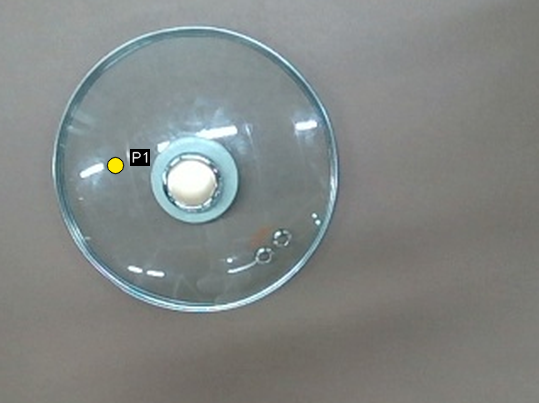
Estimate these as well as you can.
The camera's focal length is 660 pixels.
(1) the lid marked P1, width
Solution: Somewhere near 24.3 cm.
